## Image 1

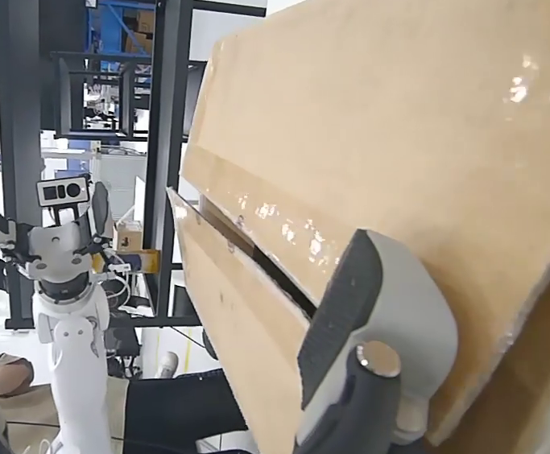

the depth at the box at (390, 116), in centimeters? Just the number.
12.5
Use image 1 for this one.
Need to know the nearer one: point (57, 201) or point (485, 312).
point (485, 312)
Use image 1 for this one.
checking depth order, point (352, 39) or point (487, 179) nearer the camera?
point (487, 179)
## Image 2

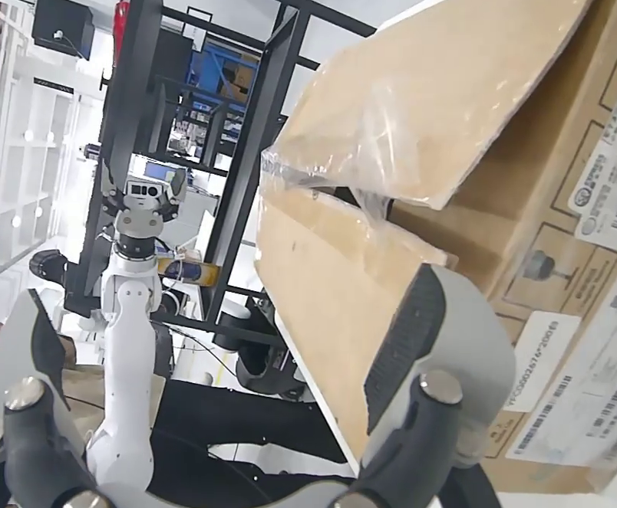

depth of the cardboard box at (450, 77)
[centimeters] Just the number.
18.3
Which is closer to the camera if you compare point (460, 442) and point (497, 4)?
point (460, 442)
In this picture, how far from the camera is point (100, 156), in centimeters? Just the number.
70.7
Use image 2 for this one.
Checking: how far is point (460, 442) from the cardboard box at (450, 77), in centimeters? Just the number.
16.2
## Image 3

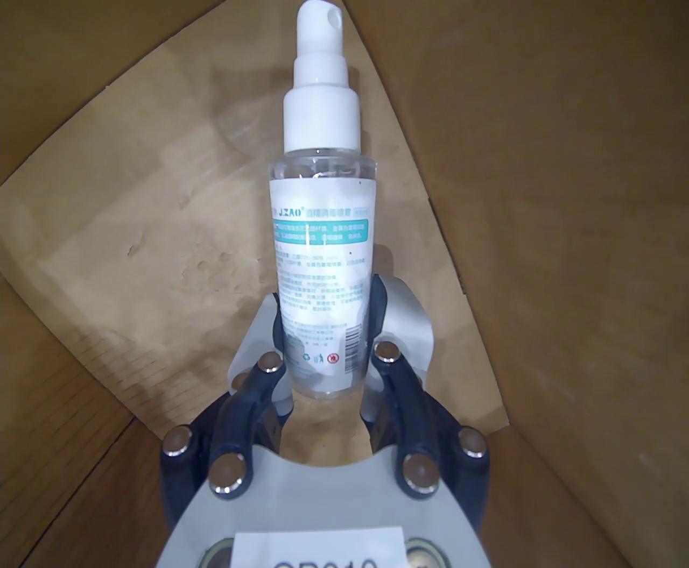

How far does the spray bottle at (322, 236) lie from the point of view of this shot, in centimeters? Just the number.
9.1
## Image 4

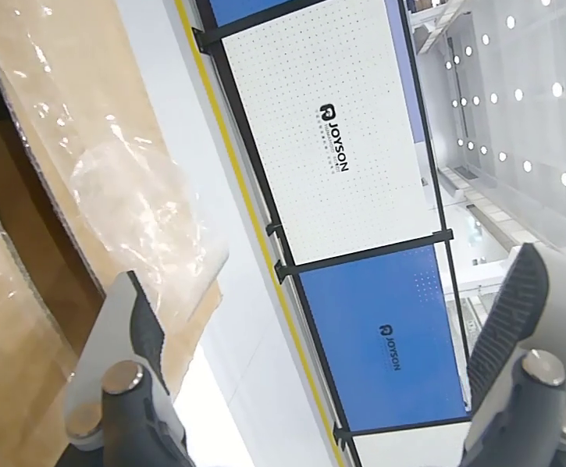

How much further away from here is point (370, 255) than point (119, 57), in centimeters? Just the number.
219.4
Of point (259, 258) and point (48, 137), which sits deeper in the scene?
point (259, 258)
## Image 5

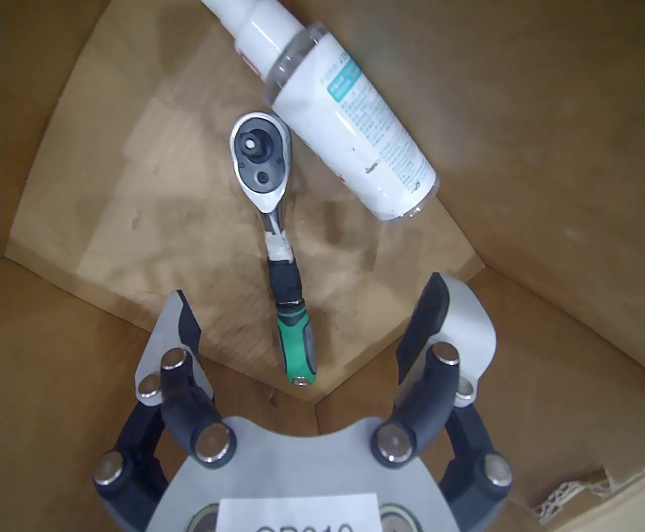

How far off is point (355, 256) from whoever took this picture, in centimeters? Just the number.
18.3
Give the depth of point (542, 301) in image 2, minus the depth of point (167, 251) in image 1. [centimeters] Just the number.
-64.6
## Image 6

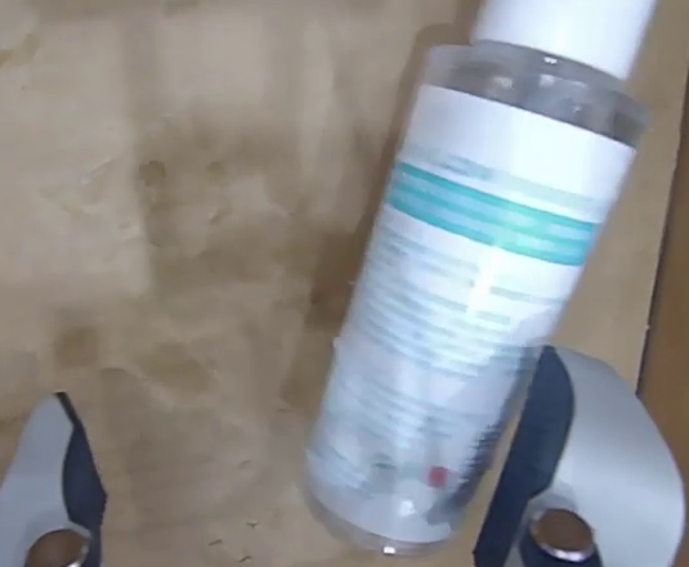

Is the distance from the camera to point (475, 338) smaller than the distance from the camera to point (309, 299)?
yes
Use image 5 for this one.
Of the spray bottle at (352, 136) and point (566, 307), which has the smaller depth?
spray bottle at (352, 136)
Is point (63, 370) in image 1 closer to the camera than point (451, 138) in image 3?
no
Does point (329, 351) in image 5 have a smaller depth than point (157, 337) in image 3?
no
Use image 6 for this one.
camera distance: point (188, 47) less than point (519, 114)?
no
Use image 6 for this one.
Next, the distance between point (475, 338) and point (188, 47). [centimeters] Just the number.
7.6
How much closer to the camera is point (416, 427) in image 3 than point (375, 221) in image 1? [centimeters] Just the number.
6.2
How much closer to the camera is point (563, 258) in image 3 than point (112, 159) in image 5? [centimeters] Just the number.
6.1
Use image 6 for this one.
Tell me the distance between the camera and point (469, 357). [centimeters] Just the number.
10.8
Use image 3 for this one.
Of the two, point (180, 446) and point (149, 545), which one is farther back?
point (149, 545)
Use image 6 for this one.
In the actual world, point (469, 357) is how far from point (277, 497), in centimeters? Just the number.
7.9
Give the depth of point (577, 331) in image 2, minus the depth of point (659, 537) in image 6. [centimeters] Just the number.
10.0
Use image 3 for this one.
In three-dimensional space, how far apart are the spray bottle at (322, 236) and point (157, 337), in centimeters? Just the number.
11.7
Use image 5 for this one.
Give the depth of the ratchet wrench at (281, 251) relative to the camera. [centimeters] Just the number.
15.2
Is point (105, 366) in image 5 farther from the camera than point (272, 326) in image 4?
no
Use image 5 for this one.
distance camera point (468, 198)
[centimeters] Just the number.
12.8
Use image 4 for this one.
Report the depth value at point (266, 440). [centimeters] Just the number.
189.4
